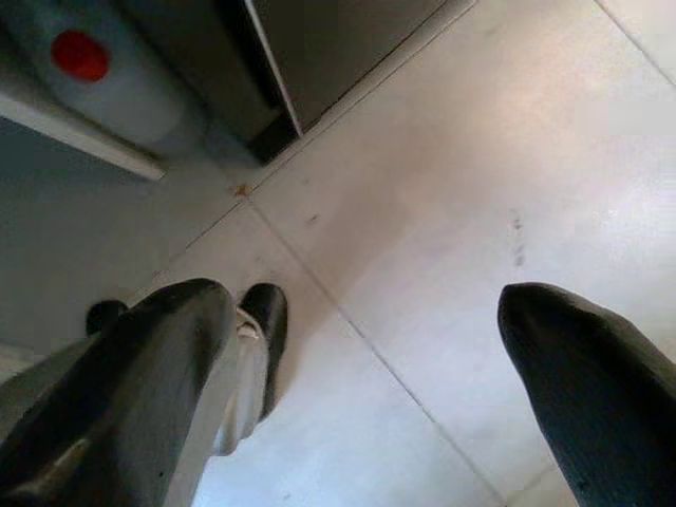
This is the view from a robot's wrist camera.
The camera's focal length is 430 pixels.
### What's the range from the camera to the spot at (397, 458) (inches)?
24.4 inches.

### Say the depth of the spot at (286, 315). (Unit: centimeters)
62.3 centimeters.

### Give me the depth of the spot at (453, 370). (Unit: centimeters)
61.5 centimeters.

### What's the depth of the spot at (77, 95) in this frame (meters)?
0.449 meters.

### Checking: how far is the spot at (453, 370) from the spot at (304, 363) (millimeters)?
216 millimeters.

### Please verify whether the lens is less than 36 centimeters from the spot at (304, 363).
No.

